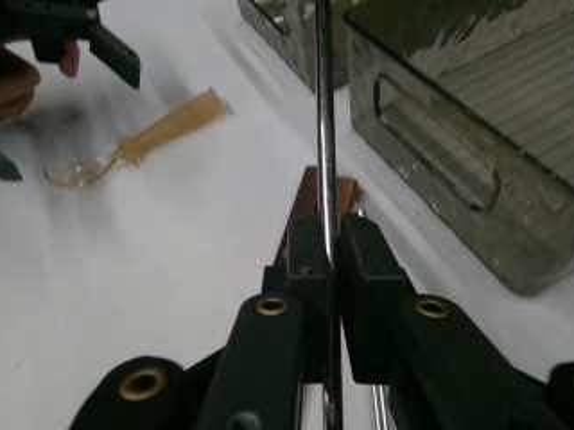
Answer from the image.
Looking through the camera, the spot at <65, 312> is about 21.8 cm away.
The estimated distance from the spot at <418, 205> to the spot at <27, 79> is 28.5 cm.
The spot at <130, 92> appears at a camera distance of 32.7 cm.
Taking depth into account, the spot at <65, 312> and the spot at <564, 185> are 24.2 cm apart.
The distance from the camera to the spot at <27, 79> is 28.2 cm.
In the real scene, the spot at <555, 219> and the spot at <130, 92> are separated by 31.4 cm, point to point.
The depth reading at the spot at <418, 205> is 21.8 cm.
